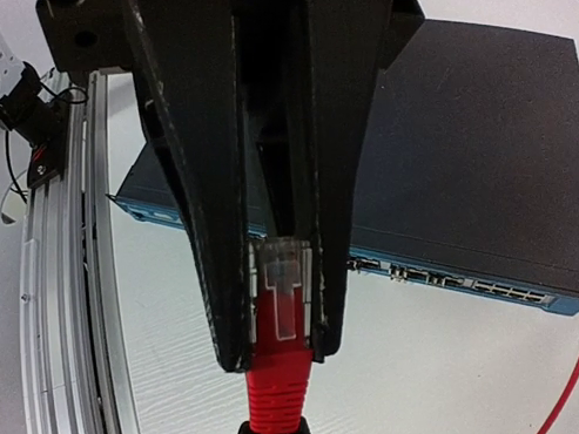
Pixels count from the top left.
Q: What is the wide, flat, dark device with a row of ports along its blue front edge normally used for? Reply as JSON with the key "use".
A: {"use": "connecting devices together on a wired network"}
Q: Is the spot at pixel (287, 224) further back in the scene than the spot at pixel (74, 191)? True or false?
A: False.
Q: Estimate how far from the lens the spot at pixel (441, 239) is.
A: 28.1 centimeters.
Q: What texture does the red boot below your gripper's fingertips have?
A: It has ridges running across it.
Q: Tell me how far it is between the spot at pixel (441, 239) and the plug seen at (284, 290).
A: 23.8 centimeters.
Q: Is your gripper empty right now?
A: No, your gripper is holding a connector with a red boot.
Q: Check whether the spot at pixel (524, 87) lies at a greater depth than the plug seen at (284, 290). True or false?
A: True.
